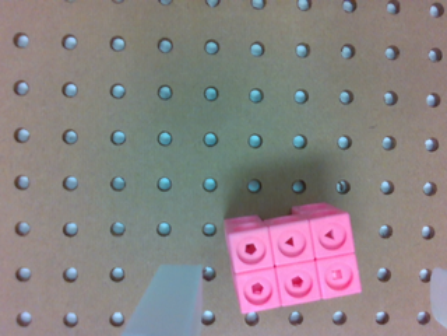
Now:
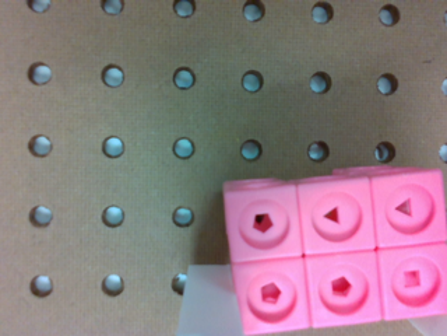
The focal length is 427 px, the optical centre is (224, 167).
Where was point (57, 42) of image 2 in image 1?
[130, 117]
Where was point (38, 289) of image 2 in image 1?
[114, 276]
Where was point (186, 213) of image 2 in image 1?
[211, 227]
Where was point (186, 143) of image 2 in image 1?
[211, 181]
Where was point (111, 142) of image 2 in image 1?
[162, 180]
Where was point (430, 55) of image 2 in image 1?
[374, 123]
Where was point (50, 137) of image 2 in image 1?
[124, 178]
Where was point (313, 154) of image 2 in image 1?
[296, 188]
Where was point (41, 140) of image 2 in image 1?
[118, 180]
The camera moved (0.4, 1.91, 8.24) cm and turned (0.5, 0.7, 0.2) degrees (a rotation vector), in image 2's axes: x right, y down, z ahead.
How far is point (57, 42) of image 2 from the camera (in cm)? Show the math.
Match in image 1: (130, 117)
Lens distortion: small
Without the rotation = (130, 117) rotated by (-0.5, -0.7, -0.2) degrees = (124, 121)
Shift in y = 121 - 42 = 79 px
Pixels from centre = 121 - 167 = -46 px
Depth = (focal length · move down - pixels from centre · move ahead) / shift = (427 · 1.91 - (-46) · 8.24) / 79 = (815.57 - (-379.04)) / 79 = 1194.61 / 79 = 15.1 cm
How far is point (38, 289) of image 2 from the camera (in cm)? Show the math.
Match in image 1: (114, 276)
Lens distortion: small
Without the rotation = (114, 276) rotated by (-0.5, -0.7, -0.2) degrees = (109, 281)
Shift in x = 109 - 38 = 71 px
Pixels from centre = 109 - 224 = -115 px
Depth = (focal length · move right - pixels from centre · move ahead) / shift = (427 · 0.4 - (-115) · 8.24) / 71 = (170.8 - (-947.6)) / 71 = 1118.4 / 71 = 15.8 cm
